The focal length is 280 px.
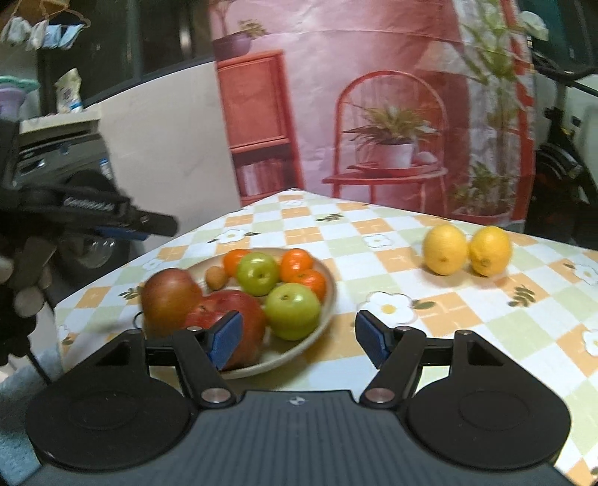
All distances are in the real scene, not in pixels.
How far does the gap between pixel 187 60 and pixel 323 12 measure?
0.67 m

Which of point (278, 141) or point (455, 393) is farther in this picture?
point (278, 141)

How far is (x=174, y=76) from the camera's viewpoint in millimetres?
941

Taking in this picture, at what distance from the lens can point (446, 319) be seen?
0.23 m

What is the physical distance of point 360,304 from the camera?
26.6 cm

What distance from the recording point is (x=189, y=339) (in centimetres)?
8.4

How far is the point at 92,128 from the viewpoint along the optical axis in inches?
37.11

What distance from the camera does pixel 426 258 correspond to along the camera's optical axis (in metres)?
0.28

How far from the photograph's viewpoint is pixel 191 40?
99.9 cm

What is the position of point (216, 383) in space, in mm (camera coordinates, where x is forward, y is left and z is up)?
(61, 20, -34)

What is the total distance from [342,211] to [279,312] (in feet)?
1.10

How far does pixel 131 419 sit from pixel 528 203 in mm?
1448

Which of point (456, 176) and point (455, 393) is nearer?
point (455, 393)

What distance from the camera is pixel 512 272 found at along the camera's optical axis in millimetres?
262

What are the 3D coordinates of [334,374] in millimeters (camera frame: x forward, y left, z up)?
(195, -28, -98)

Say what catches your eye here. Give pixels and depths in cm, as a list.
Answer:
- desk (486, 318): 21.1 cm

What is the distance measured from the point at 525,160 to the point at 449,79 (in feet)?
1.69

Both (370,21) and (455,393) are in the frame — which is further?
(370,21)
